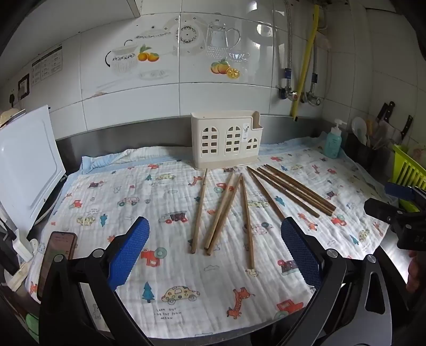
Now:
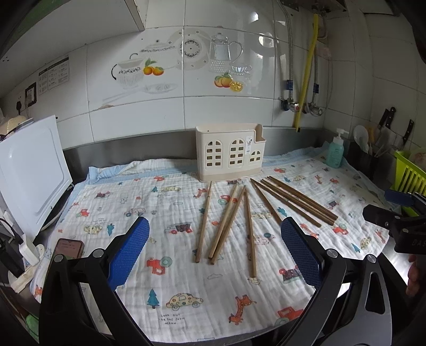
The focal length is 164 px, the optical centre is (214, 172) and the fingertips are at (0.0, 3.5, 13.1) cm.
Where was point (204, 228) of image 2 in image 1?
[199, 217]
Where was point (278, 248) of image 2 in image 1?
[276, 238]
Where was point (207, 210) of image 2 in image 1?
[202, 199]
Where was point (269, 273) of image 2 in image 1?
[267, 264]
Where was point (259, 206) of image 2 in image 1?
[257, 194]
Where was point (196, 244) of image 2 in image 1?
[192, 234]
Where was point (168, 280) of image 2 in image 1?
[163, 272]
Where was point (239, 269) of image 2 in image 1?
[236, 260]
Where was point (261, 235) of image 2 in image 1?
[258, 224]
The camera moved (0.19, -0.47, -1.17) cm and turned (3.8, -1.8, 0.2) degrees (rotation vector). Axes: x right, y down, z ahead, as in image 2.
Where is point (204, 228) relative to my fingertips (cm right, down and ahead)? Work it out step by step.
In image 1: (199, 217)
Lens distortion: small
Without the rotation = (199, 217) rotated by (-3.8, 1.8, -0.2) degrees = (204, 229)
Shift in y = 229 - 228 = 1 px, too small to triangulate
Depth by eye ≈ 30.1 cm
Right of the camera ≈ -2.0 cm
Down from the camera ≈ 10.7 cm
Offset = (right, down, depth) - fingertips = (-2.0, 10.7, 30.1) - (0.0, 3.5, 13.1) = (-2.0, 7.2, 17.0) cm
Between the fingers? no
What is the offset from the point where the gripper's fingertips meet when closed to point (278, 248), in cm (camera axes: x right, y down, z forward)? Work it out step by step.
In image 1: (276, 238)
Lens distortion: too large to triangulate
Depth by eye ≈ 25.4 cm
Right of the camera ≈ 11.2 cm
Down from the camera ≈ 13.6 cm
Offset = (right, down, depth) - fingertips = (11.2, 13.6, 25.4) - (0.0, 3.5, 13.1) = (11.2, 10.1, 12.3) cm
Between the fingers? no
